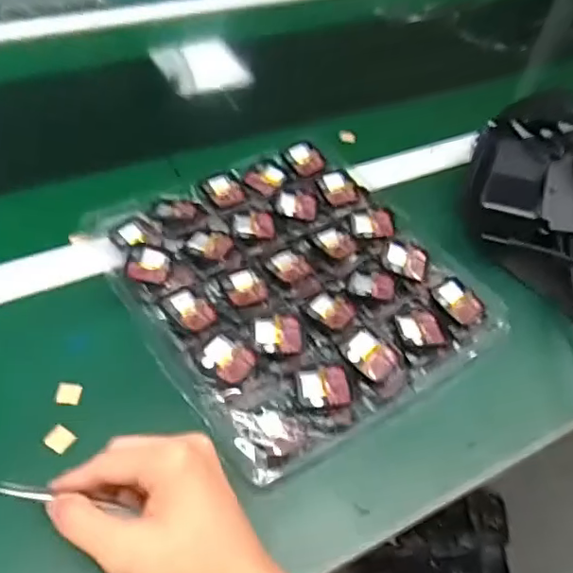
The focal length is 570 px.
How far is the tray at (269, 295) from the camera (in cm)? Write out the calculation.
Opposite edges: (215, 174), (370, 429)
Actual size ≈ 26.1 cm
Size in pixels = √((370 - 215)² + (429 - 174)²) = 298 px
Distance = focal length × actual size / size in pixels = 570 × 26.1 / 298 = 49.9 cm
